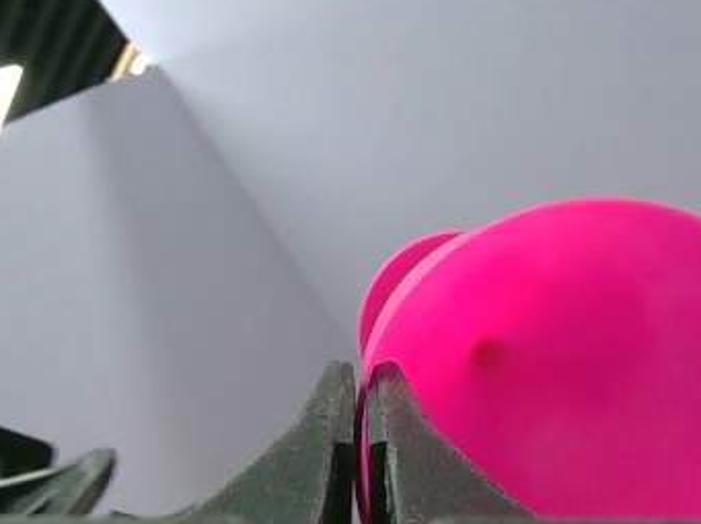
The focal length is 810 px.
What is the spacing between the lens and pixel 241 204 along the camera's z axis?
1.084 metres

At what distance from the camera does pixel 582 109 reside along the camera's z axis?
0.721 meters

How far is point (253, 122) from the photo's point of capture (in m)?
1.025

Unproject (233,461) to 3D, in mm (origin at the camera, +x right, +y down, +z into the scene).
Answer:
(-137, 234, 941)

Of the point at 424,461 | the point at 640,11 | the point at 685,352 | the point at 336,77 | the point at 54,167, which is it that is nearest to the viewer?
the point at 424,461

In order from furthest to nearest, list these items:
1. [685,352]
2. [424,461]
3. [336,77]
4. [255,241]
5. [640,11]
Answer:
1. [255,241]
2. [336,77]
3. [640,11]
4. [685,352]
5. [424,461]

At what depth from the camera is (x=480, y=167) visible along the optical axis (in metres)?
0.823

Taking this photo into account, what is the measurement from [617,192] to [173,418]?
1.788ft

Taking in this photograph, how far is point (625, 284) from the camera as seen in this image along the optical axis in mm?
152

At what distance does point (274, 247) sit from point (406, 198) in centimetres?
24.6

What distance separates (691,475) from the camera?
6.02 inches

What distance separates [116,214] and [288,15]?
31.7 cm

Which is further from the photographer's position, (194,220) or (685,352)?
(194,220)

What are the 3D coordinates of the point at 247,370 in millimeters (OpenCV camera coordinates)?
(-126, 135, 995)

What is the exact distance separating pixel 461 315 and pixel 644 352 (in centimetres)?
3.6

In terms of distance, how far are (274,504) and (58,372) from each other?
86.6 cm

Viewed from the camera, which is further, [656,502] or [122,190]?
[122,190]

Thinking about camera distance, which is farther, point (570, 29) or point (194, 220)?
point (194, 220)

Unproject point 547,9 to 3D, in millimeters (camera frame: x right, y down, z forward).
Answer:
(171, -219, 703)

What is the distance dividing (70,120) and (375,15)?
0.418 metres

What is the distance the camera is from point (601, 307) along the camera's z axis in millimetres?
155

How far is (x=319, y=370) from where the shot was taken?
1.046 meters

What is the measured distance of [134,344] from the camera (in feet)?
3.084
